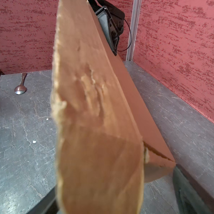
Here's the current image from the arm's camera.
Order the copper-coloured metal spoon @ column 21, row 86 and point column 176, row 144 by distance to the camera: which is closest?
point column 176, row 144
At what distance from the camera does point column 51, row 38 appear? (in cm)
65.1 cm
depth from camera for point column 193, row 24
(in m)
0.429 m
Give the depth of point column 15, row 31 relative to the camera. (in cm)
59.0 cm
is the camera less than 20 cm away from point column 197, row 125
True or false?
false
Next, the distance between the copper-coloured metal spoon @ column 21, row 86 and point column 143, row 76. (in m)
0.574 m
